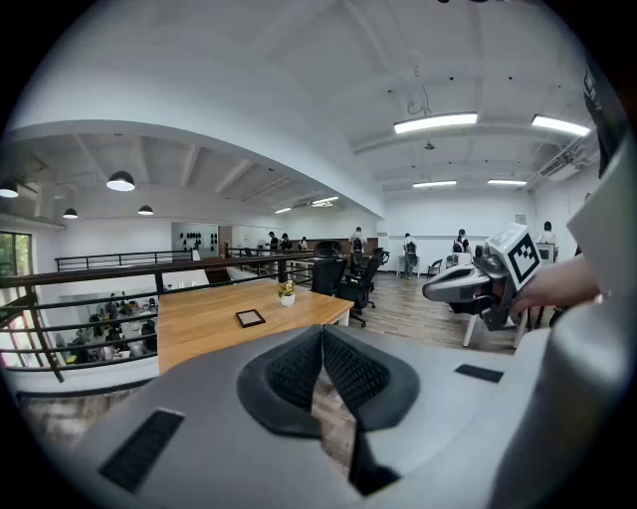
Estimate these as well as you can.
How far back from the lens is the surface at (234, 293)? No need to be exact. It's 101 centimeters away.
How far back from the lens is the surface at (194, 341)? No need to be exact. It's 43 centimeters away.
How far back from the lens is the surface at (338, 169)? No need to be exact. It's 274 centimeters away.
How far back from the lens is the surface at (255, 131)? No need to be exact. It's 136 centimeters away.
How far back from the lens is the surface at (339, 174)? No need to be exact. It's 276 centimeters away.
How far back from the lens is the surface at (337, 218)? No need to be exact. It's 580 centimeters away.
